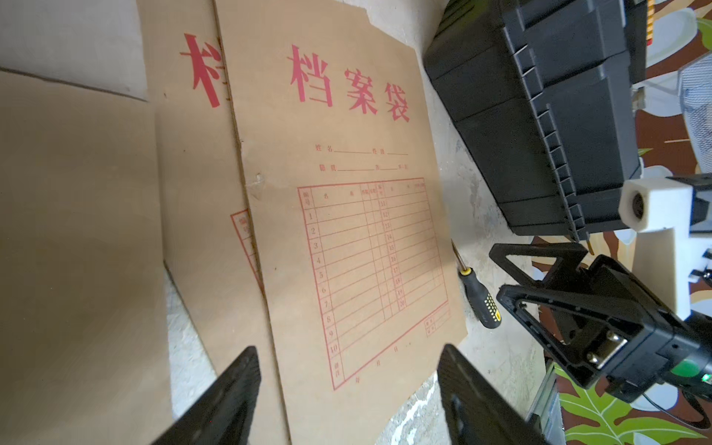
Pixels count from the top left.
> Figure out whether the black-and-yellow screwdriver located at 479,300 lies left or right of the hand.
(a) right
(b) left
a
> Tell me whether the jaws would still fall short of the black-and-yellow screwdriver located at 479,300 once pushed 10 in along their axis.
(a) Yes
(b) No
b
